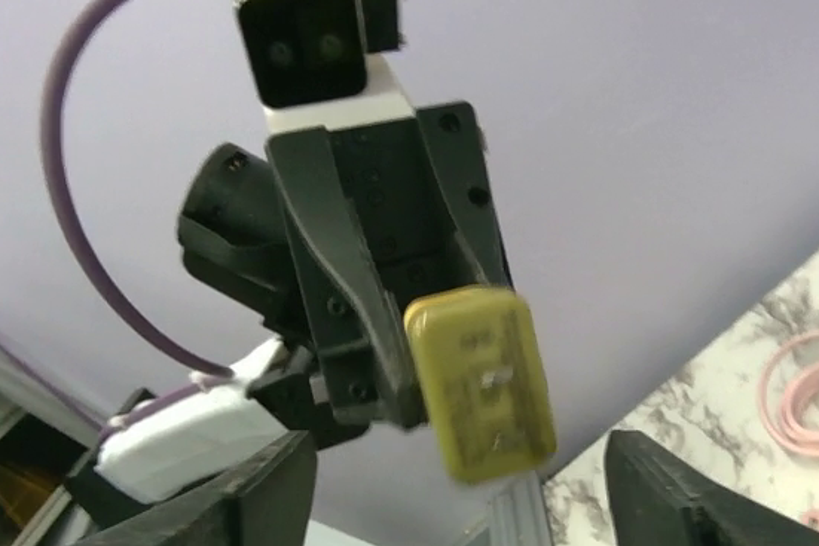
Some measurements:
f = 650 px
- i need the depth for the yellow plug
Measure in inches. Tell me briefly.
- Looks like 5.4 in.
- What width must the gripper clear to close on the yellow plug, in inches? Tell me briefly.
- Around 1.0 in, I'd say.
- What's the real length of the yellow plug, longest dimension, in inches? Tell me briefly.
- around 1.6 in
